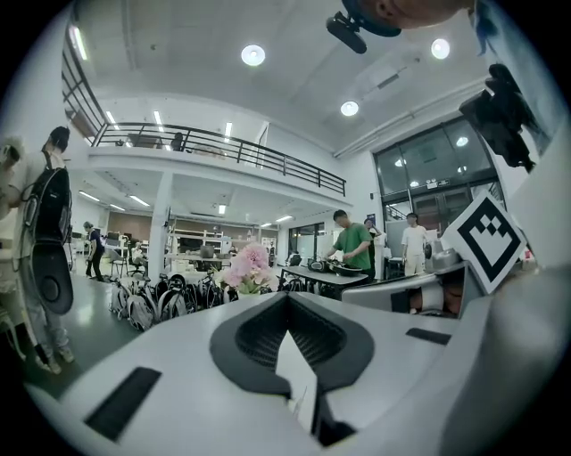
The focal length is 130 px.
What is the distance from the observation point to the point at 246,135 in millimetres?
4818

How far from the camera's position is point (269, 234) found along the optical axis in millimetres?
7307

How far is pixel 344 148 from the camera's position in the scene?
4.23m

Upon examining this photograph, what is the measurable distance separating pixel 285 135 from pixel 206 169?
278.8 centimetres

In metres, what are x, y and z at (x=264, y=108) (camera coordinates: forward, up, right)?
(3.203, 3.536, -0.598)

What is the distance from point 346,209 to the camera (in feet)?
14.31

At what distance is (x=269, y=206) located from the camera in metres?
4.52

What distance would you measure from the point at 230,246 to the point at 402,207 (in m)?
7.18

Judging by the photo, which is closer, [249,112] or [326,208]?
[249,112]

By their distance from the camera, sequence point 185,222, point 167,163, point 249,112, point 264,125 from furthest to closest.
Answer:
point 185,222
point 264,125
point 249,112
point 167,163

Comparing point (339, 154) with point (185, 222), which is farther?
point (185, 222)

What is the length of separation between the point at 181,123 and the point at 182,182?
3.58 m

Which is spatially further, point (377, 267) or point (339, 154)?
point (339, 154)

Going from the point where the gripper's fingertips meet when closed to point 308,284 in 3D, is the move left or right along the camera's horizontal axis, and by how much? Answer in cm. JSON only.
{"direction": "right", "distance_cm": 44.2}

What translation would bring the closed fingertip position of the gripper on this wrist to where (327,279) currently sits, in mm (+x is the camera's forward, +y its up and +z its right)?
(1253, -510, 456)

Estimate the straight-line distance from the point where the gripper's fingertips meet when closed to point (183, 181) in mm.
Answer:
3534

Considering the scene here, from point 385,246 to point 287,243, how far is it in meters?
4.60

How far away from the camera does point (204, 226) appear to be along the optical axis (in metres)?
6.18

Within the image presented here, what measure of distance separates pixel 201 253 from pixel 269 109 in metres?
4.34

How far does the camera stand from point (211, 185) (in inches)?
116.60

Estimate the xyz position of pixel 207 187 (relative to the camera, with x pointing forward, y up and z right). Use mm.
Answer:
(3040, 997, -1935)

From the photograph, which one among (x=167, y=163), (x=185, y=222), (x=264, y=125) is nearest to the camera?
(x=167, y=163)

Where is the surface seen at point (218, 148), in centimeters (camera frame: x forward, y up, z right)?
(271.7, 186.0, -156.4)

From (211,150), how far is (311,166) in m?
2.88

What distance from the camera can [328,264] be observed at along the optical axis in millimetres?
1611

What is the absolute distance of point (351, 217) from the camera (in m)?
4.39

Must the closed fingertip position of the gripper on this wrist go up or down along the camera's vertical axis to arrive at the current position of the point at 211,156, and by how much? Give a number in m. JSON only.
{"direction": "up", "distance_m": 1.727}
